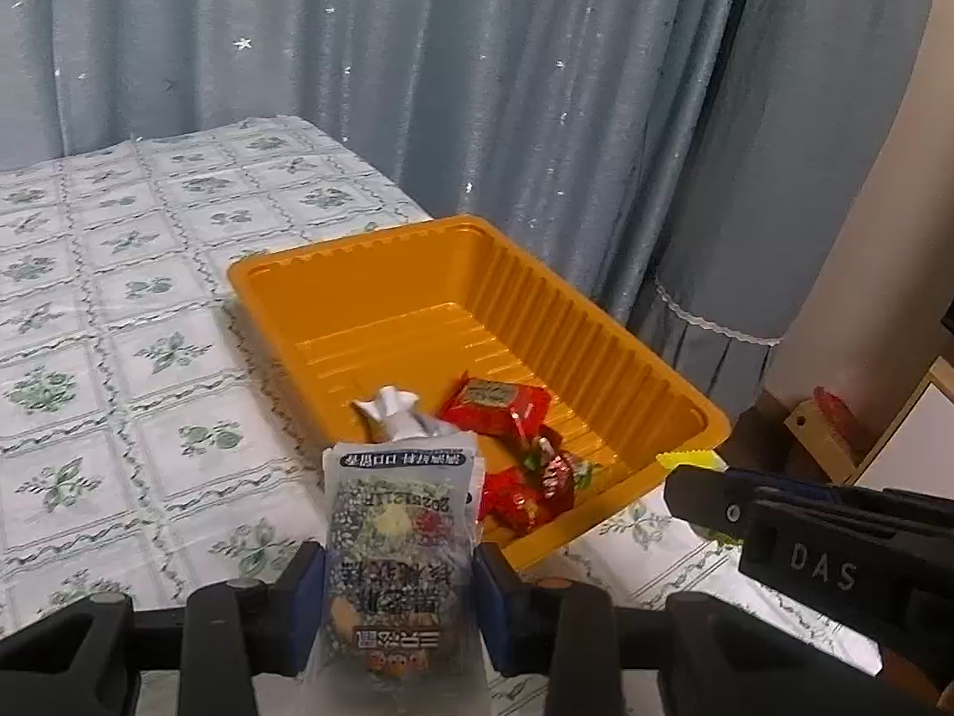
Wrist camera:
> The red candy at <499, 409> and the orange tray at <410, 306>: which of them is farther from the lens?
the orange tray
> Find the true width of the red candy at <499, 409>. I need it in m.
approx. 0.034 meters
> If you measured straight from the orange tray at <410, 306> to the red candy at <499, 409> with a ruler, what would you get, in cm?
approx. 14.5 centimeters
